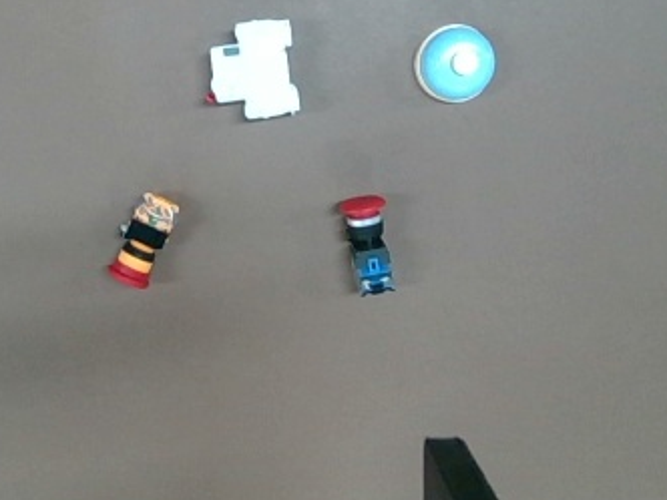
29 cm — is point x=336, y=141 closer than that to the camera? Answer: no
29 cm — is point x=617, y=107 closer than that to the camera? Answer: no
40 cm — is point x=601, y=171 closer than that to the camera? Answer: no
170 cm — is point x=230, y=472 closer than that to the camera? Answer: yes
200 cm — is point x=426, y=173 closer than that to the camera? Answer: yes
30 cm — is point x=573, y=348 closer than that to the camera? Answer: no
